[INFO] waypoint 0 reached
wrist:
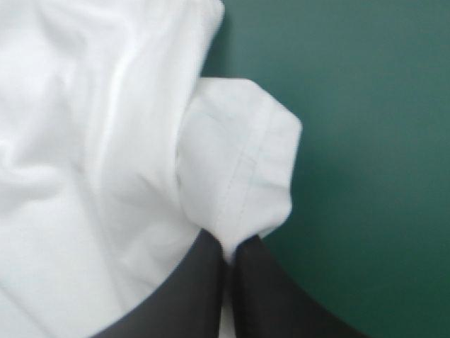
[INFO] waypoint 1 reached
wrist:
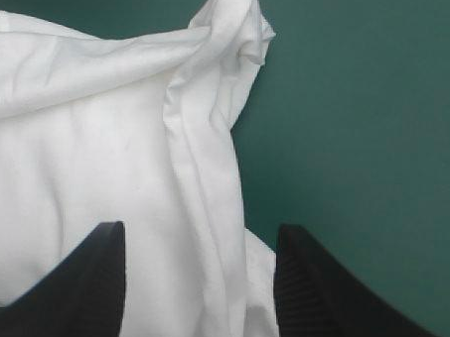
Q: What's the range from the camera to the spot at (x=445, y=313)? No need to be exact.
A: roughly 0.25 m
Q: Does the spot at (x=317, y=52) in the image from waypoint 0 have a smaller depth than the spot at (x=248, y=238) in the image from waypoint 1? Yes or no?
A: yes
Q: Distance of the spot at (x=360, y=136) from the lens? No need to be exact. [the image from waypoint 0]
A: roughly 0.18 m
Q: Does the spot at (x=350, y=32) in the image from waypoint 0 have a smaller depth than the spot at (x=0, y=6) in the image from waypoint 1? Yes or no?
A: yes
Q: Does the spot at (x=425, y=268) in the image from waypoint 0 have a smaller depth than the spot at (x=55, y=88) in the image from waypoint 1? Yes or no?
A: yes
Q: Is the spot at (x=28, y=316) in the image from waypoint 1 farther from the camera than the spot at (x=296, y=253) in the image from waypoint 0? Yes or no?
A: no
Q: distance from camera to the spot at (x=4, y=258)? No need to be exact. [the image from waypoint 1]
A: roughly 0.23 m
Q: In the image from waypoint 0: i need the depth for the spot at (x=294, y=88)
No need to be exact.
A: roughly 0.18 m
